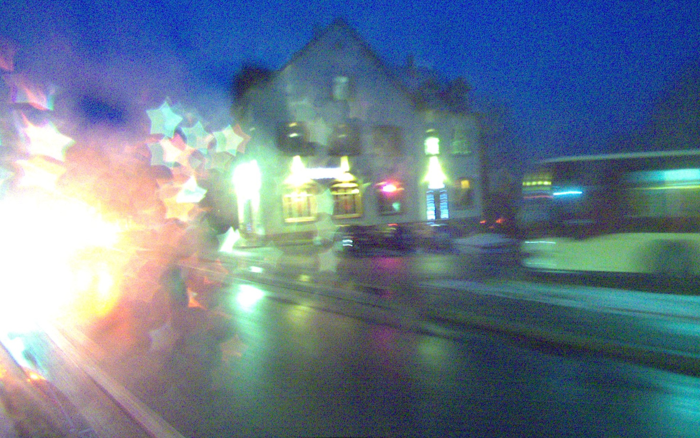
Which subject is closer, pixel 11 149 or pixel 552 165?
pixel 552 165

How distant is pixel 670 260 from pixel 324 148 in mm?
19748

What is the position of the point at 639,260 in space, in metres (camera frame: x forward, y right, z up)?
(8.09, 6.56, -0.91)

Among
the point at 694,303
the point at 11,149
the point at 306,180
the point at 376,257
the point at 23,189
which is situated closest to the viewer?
the point at 694,303

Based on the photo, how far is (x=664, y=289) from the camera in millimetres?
6812

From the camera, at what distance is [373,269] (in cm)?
1046

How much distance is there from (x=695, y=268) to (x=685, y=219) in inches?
39.8

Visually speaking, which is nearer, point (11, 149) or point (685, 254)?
point (685, 254)

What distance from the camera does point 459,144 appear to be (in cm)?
3014

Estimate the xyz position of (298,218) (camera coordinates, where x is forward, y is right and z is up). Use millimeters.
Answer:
(24345, -3114, -57)

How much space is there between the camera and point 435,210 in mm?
29146

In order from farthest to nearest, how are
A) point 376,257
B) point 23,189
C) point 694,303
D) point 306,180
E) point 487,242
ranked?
point 23,189
point 306,180
point 487,242
point 376,257
point 694,303

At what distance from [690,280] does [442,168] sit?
22155 mm

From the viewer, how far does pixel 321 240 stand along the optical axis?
860 inches

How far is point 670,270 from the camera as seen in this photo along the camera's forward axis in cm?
792

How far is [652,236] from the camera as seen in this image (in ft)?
26.3

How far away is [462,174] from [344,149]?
10790 mm

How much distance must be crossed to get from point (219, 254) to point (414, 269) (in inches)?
354

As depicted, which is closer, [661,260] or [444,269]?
[661,260]

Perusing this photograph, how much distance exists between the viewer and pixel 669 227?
7.89 metres

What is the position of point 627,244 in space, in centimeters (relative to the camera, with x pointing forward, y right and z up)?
(818, 636, -58)

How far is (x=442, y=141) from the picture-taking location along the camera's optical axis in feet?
96.5

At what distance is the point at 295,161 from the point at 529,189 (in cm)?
1700
